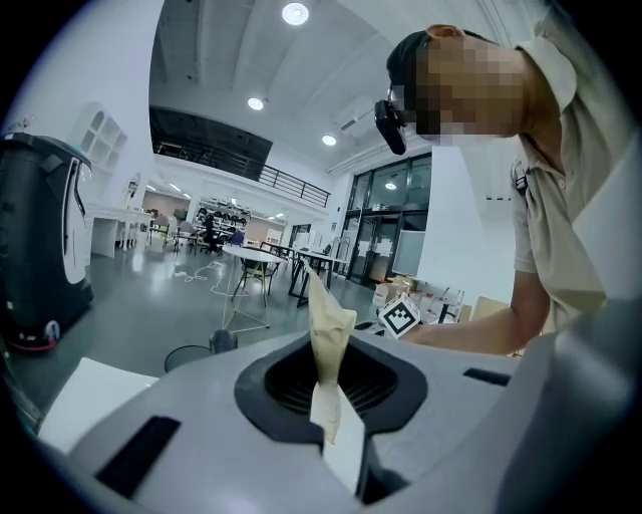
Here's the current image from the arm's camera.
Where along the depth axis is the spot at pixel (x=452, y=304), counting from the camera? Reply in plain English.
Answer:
The camera is separated from the spot at pixel (x=452, y=304) by 7.0 feet.
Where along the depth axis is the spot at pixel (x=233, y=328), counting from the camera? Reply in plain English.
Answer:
The camera is separated from the spot at pixel (x=233, y=328) by 3.7 feet.
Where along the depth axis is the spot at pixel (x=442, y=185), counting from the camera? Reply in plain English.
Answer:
The camera is separated from the spot at pixel (x=442, y=185) by 9.9 feet.
